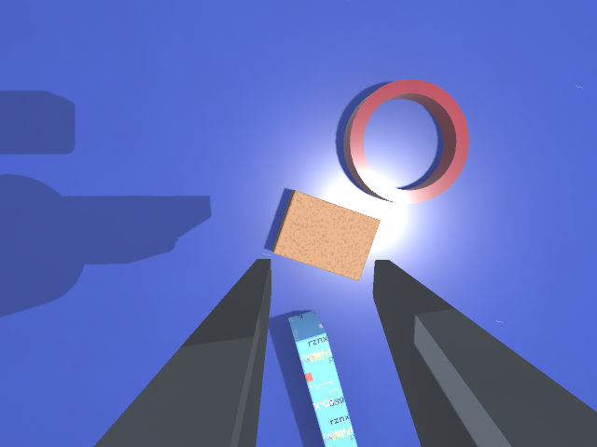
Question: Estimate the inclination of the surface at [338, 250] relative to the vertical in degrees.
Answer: Around 90°

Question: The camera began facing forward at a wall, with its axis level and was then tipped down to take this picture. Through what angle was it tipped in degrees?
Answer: Around 82°

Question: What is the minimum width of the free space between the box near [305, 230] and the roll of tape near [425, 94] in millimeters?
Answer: Around 17 mm

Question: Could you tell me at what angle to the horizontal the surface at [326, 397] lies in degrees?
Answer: Around 0°

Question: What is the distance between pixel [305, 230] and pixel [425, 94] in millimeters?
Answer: Around 142 mm

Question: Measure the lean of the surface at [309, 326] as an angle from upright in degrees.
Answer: Around 0°

